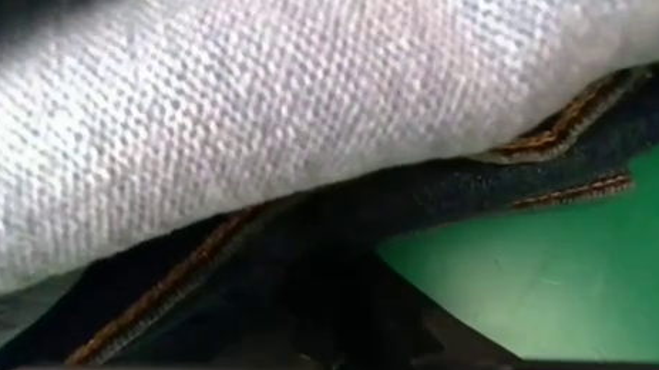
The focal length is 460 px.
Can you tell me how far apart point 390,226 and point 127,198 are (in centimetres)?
5.3

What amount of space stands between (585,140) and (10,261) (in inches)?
3.80

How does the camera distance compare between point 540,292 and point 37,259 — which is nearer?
point 37,259

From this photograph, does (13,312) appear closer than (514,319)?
Yes

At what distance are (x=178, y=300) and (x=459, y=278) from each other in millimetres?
58

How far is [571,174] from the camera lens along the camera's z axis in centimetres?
9.2

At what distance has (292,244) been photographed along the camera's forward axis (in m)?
0.090

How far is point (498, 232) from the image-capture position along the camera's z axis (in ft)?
0.333

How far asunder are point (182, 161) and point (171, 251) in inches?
1.34

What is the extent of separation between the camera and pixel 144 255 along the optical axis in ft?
0.273

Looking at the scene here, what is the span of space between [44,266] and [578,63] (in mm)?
74

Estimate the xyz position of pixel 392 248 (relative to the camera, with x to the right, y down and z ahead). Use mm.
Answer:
(13, 14, 102)

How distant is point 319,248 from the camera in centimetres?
9.2

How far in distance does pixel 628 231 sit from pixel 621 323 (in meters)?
0.019

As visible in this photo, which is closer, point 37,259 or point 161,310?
point 37,259

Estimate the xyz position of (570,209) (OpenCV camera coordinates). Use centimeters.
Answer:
(5.0, 0.5, 10.1)

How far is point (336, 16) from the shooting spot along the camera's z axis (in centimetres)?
5.7

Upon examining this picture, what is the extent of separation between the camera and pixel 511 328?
9.6 centimetres

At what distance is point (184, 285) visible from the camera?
84mm

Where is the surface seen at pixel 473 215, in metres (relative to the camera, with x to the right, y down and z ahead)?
(0.028, 0.006, 0.093)

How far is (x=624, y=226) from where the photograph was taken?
9.9 cm
